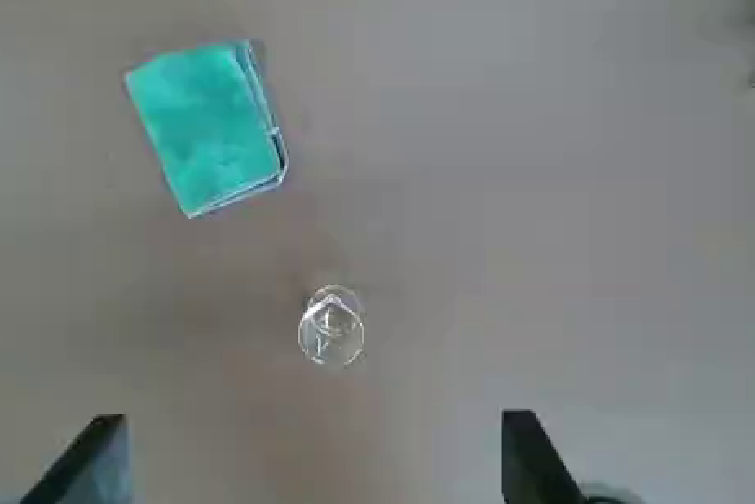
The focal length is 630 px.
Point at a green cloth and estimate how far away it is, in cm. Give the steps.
Location: (199, 101)
Endpoints: (182, 51), (237, 198)
Apparent span = √((237 - 182)² + (198 - 51)²) = 157 px
Actual span ≈ 14.4 cm
Depth = focal length · actual span / apparent span = 630 · 14.4 / 157 = 57.8 cm
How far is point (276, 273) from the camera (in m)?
0.63
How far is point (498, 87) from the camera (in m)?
0.60
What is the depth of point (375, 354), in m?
0.64
